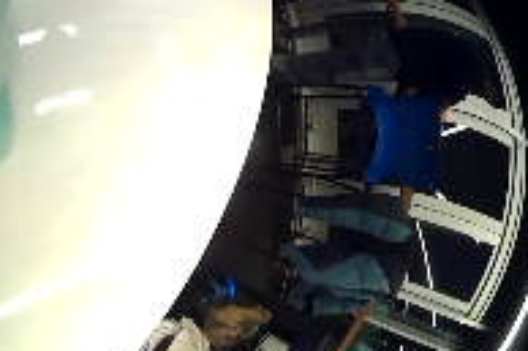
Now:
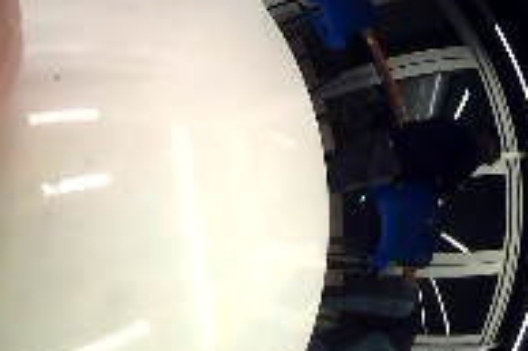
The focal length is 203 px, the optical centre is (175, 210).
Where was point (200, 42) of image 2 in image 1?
out of view
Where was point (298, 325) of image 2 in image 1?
[198, 40]
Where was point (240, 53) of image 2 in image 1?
out of view
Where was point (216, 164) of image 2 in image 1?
out of view
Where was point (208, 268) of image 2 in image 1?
out of view
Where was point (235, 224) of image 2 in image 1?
out of view
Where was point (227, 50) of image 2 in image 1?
out of view
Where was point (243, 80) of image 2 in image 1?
out of view
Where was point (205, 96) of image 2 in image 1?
out of view
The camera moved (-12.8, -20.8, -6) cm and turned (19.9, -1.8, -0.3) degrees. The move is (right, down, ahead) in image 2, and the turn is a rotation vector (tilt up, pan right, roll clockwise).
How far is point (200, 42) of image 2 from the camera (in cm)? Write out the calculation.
Same point in image 1: out of view, so can't triangulate
Estimated depth ≈ 12.7 cm
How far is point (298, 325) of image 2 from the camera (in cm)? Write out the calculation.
Same point in image 1: (198, 40)
Lens distortion: too large to triangulate
Estimated depth ≈ 20.1 cm
